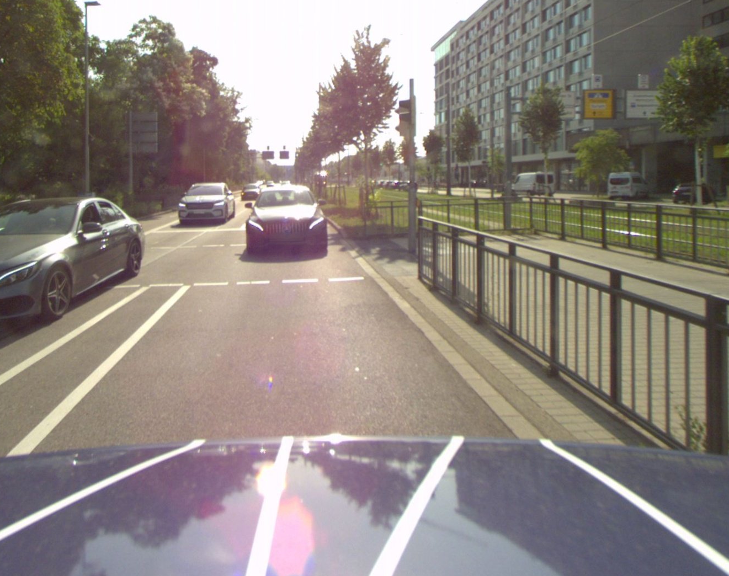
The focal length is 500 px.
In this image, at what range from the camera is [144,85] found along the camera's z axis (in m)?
25.0

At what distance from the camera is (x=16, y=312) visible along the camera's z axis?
4941 mm

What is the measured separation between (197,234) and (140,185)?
15.8 m

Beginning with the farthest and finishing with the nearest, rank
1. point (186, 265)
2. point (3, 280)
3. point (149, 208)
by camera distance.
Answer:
point (149, 208), point (186, 265), point (3, 280)

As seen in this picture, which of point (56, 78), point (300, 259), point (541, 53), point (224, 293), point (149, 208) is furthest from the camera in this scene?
point (541, 53)

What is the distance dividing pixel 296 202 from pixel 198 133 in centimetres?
3079

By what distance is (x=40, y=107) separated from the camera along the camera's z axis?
13.6 meters

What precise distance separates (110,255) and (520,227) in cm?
1247

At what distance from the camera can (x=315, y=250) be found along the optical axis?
465 inches

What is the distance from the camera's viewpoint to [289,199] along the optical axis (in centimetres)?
1204

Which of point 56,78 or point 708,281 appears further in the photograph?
point 56,78

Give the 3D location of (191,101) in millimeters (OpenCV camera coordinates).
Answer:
(-10990, -11577, 28990)

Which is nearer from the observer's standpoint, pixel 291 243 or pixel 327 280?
pixel 327 280

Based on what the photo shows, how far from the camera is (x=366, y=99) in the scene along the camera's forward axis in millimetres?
18166

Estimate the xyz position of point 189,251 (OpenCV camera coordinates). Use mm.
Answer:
(-4454, -859, 12211)

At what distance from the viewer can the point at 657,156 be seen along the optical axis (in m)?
52.3

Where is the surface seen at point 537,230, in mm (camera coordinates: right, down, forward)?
(4773, -1706, 15212)

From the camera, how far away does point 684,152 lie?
60.5 m

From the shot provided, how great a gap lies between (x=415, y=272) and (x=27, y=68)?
1439 centimetres

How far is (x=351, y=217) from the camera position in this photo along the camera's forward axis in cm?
1957

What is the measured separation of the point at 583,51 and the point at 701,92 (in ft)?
149

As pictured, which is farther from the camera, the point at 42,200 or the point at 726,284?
the point at 42,200

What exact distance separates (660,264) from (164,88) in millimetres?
25886
